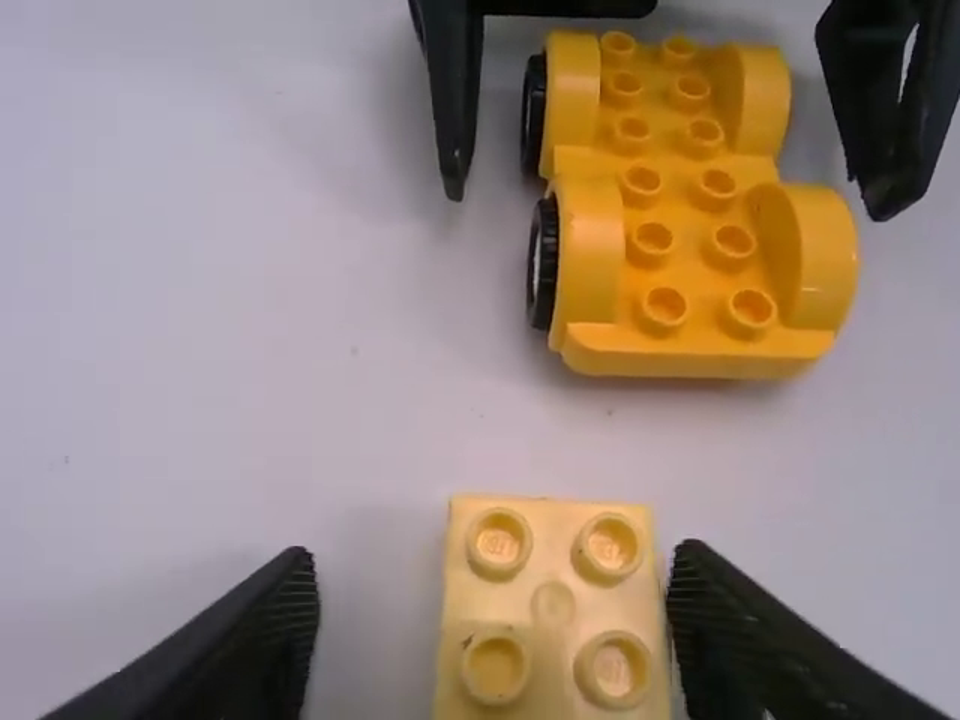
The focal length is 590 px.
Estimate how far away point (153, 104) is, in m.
0.16
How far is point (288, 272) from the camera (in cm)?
13.4
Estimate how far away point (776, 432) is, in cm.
12.3
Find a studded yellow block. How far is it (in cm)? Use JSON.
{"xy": [555, 621], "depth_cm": 8.2}
